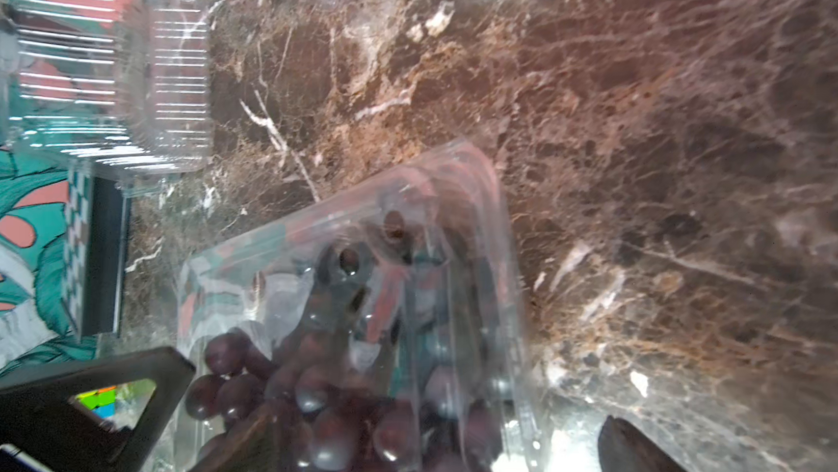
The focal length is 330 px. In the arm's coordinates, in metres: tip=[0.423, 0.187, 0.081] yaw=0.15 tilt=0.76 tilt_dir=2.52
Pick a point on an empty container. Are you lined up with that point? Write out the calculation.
Empty container: at (108, 59)
Where the gripper would land if it went straight down: (515, 372)
Offset right in the image ≈ -0.228 m
Offset up in the image ≈ 0.160 m
Image right, in the arm's axes = (cos(yaw), sin(yaw)) = (cos(0.15), sin(0.15)) = (0.989, 0.149)
Image up, in the arm's axes = (-sin(yaw), cos(yaw)) = (-0.149, 0.989)
Move = offset right · image right + offset up · image up = -0.228 · (0.989, 0.149) + 0.160 · (-0.149, 0.989) = (-0.249, 0.124) m
Goal = tip + move = (0.423, 0.187) + (-0.249, 0.124) = (0.174, 0.311) m
Length of the move = √((-0.249)² + 0.124²) = 0.278 m
Lined up (within 0.02 m)? 0.278 ≥ 0.02, so no
